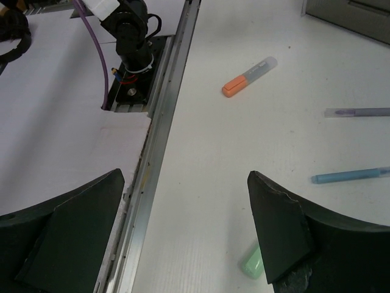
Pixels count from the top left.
Tell me whether the jaws would still fall short of the slim blue pen seen at 350,175 once pushed 180 millimeters along their axis.
Answer: no
Relative to the gripper, is the slim blue pen seen at 350,175 on the left?
Answer: no
How far must the arm move sideways so the gripper is aligned with the slim purple pen seen at 356,112 in mm? Roughly is fine. Just the number. Use signs: + is right.
Answer: 249
After going 500 millimeters forward, am I still short of the silver metal rail seen at 159,137?
Answer: no
How much more forward travel do the fingers need to be level with the slim purple pen seen at 356,112 in mm? Roughly is fine. Just the number.
Answer: 189
how far ahead of the gripper tips is the orange cap seen at 235,85 along its axis
Answer in mm. Roughly is fine. Just the number.
Answer: 275
